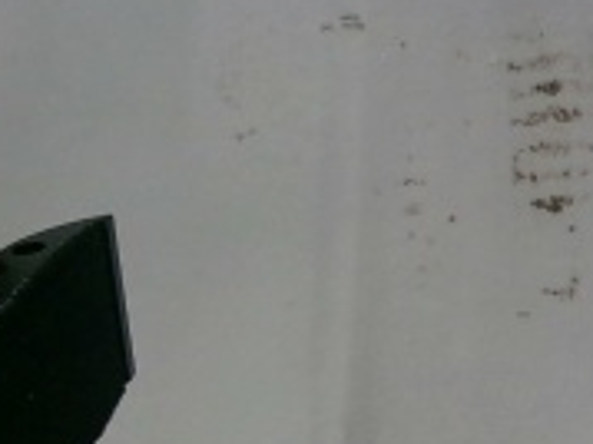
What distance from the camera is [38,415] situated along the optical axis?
8.3cm

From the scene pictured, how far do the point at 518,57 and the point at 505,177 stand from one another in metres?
0.05

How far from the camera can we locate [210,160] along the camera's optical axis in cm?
27.0

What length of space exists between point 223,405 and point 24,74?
13.9 cm

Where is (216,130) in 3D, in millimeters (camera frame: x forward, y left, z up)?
(270, 28, 34)

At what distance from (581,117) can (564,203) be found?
3.5cm

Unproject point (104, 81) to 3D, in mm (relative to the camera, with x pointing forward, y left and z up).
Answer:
(272, 69, 52)

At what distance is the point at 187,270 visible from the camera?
0.27 meters

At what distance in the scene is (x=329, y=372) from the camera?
26.4cm

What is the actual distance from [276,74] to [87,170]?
0.251ft

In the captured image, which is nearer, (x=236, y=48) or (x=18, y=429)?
(x=18, y=429)

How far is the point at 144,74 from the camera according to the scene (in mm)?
272

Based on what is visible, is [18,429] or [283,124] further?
[283,124]

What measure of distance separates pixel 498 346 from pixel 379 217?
6.6cm

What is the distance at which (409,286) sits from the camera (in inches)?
10.47

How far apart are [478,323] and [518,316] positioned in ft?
0.05

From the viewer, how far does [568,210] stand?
0.27 m

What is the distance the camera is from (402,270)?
266mm

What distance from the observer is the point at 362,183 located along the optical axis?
0.882ft

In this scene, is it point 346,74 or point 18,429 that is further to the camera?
point 346,74

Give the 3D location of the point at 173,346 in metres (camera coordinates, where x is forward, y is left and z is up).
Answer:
(0.265, 0.042, -0.044)
